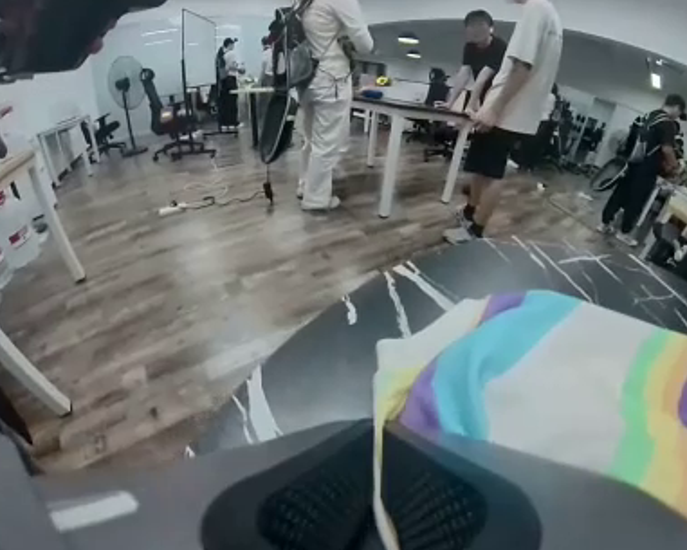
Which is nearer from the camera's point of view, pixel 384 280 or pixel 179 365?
pixel 384 280

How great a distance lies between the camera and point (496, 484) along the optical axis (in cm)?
5.4

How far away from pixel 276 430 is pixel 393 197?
2.262 meters

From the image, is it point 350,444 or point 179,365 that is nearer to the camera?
point 350,444

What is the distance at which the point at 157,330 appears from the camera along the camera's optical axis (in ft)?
3.394

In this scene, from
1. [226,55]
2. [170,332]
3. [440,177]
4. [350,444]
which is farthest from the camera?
[226,55]

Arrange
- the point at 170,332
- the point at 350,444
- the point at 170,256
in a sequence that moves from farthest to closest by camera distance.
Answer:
the point at 170,256 > the point at 170,332 > the point at 350,444

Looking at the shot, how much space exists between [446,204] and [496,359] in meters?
2.304

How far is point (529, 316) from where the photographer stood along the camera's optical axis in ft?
0.452

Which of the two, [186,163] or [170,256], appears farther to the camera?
[186,163]

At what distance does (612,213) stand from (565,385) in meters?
3.488

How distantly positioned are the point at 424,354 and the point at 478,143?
156.1 cm

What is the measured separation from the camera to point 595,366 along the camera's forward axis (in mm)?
120

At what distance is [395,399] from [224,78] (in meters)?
4.694

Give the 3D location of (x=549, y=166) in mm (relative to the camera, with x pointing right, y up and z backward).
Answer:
(3446, 1917, -3709)

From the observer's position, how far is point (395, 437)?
0.092 metres

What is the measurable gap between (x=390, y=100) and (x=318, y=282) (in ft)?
4.584

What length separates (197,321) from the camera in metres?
1.086

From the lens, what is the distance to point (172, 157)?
3.029 metres

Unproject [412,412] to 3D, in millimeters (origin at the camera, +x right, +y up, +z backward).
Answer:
(30, -62, -112)

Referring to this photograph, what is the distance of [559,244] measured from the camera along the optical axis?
0.897 ft

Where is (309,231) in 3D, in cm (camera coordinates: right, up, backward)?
(-21.4, 26.8, -168.9)

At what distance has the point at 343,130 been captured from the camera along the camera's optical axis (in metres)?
1.578
